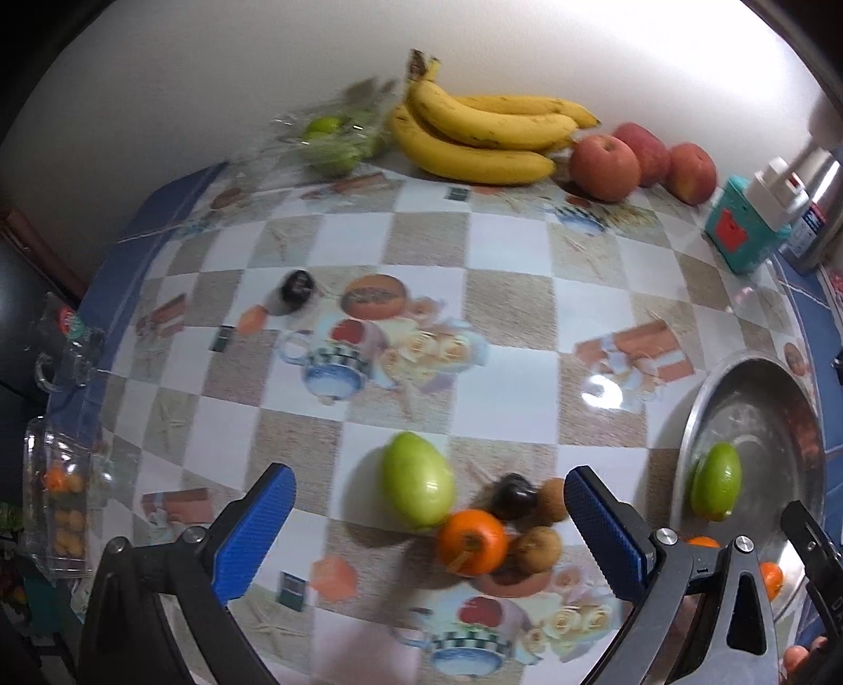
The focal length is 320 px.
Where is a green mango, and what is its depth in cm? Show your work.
Position in the image: (417, 488)
Endpoints: (389, 505), (444, 457)
Span in the image = √((444 − 389)² + (505 − 457)²) = 73 px
Real span ≈ 3.7 cm
Depth = focal length × real span / span in the image = 320 × 3.7 / 73 = 16.2 cm
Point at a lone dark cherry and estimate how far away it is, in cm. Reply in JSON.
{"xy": [298, 287], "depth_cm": 22.1}
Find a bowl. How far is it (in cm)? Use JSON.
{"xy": [701, 401], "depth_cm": 14.9}
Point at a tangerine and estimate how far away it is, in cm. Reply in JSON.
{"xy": [472, 540], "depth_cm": 14.1}
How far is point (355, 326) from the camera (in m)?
0.226
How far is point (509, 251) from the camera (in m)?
0.238
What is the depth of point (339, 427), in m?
0.200
